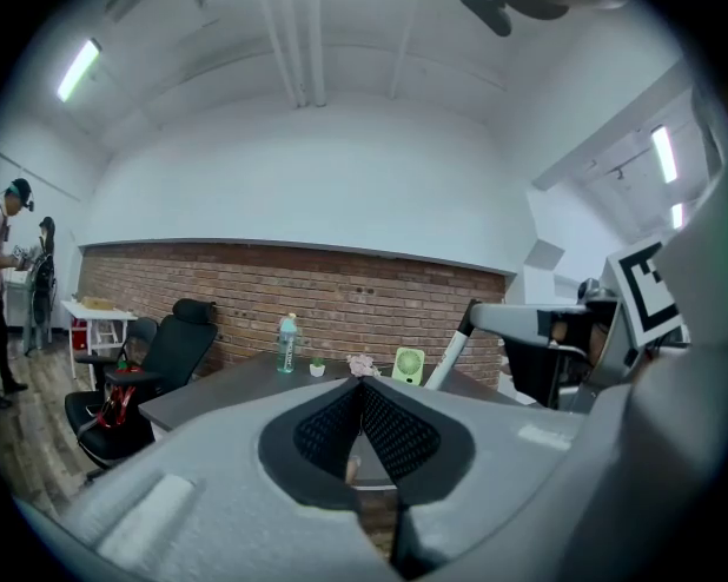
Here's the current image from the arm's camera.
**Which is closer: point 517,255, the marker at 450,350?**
The marker at 450,350.

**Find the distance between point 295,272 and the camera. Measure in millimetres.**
1119 mm.

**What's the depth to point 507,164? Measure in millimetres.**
1172 mm.

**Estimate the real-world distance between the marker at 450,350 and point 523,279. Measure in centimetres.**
141.7 cm.

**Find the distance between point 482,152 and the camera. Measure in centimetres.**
122.5 cm.

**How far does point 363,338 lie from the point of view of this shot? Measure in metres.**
1.102 m.

